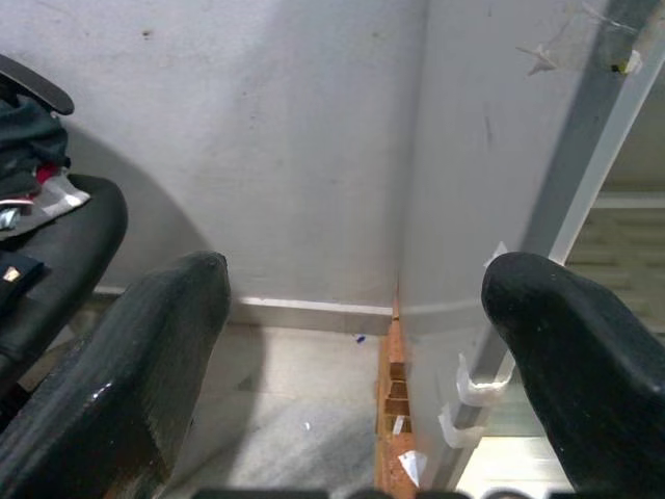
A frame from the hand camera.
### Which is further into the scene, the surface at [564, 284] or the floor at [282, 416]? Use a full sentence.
When the surface at [564, 284] and the floor at [282, 416] are compared by camera distance, the farther is the floor at [282, 416].

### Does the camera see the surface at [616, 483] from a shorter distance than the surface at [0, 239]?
yep

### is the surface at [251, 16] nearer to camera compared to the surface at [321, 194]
yep

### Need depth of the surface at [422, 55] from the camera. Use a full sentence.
The camera sees the surface at [422, 55] at a depth of 0.584 m.

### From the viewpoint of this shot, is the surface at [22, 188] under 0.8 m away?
yep

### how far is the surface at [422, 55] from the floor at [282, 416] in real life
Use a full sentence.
The distance of the floor at [282, 416] from the surface at [422, 55] is about 0.715 m.

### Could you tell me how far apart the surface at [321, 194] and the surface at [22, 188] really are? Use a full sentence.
The distance from the surface at [321, 194] to the surface at [22, 188] is 0.449 m.

